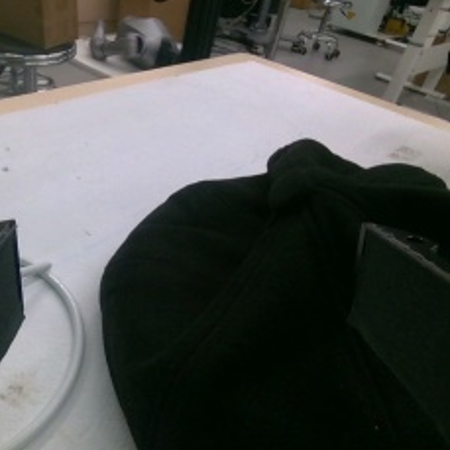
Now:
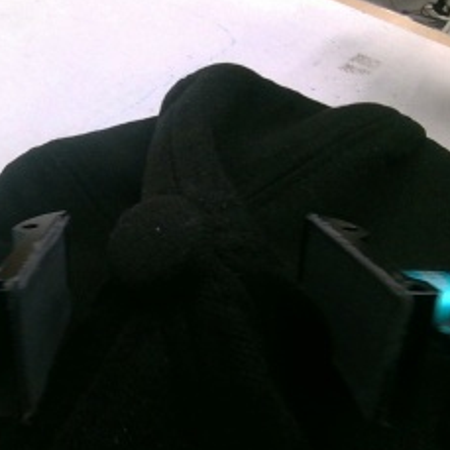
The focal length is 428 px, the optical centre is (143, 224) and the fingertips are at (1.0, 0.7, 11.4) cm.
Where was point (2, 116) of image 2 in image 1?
[142, 175]
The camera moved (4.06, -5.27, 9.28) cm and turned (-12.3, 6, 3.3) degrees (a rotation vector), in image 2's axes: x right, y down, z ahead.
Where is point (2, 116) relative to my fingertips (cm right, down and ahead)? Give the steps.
Same point in image 1: (142, 175)
Lens distortion: small
Corrected for the turn = (142, 175) rotated by (12.3, -6, -3.3) degrees = (90, 79)
Shift in x = 90 - 2 = 88 px
Pixels from centre = 90 - 143 = -53 px
Depth = (focal length * move right - pixels from centre * move ahead) / shift = (428 * 4.06 - (-53) * 9.28) / 88 = (1737.68 - (-491.84)) / 88 = 2229.52 / 88 = 25.3 cm
Right of the camera = (x - centre x) * depth / focal length = (2 - 143) * 25.3 / 428 = -8.3 cm
Down from the camera = (y - centre y) * depth / focal length = (116 - 224) * 25.3 / 428 = -6.4 cm
Offset = (right, down, depth) - fingertips = (-8.3, -6.4, 25.3) - (1.0, 0.7, 11.4) = (-9.3, -7.1, 13.9) cm
Between the fingers? no
